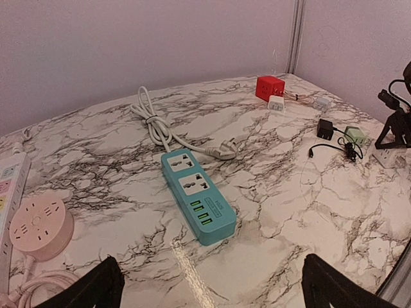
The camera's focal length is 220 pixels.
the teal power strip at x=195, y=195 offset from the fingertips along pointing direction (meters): 0.17
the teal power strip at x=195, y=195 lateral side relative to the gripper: left
